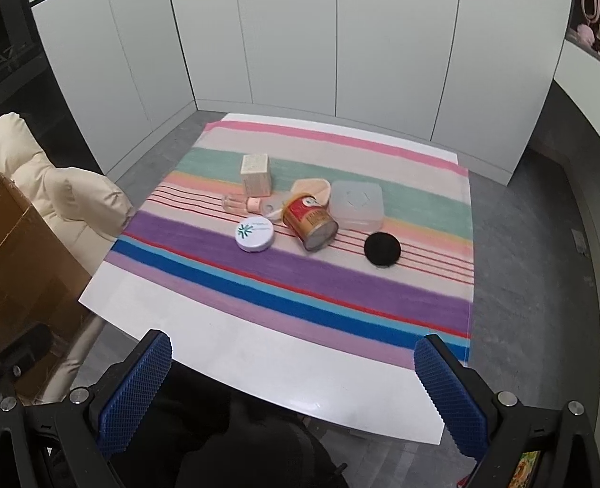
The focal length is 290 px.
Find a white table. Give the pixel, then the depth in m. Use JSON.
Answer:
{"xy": [251, 355], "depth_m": 0.323}

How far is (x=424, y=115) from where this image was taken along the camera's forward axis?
3.668ft

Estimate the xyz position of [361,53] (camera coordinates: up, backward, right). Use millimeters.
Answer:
(795, -1017, 264)

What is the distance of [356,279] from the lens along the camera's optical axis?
14.91 inches

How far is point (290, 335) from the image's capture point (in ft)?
1.107

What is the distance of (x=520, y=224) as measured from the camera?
1013mm

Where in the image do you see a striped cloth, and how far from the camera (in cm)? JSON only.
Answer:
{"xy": [336, 284], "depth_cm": 37.5}

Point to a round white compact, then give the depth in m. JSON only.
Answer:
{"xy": [255, 235], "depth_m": 0.408}

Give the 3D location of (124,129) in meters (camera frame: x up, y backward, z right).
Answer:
(0.582, -1.196, -0.874)

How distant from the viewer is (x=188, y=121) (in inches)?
60.95

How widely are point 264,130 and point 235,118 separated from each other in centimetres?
10.3

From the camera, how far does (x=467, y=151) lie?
114.0 centimetres

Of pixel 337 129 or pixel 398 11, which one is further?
pixel 398 11

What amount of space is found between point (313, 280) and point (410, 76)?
42.08 inches

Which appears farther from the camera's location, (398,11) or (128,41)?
(128,41)

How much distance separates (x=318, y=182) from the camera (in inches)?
18.32

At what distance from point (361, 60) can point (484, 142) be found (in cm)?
64.5

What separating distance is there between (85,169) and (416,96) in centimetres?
152.3

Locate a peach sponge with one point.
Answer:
(312,188)

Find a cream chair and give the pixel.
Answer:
(24, 175)

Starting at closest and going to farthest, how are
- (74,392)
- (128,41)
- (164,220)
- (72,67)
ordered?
(74,392) < (164,220) < (72,67) < (128,41)

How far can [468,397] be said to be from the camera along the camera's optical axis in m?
0.065

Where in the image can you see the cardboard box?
(0, 274)
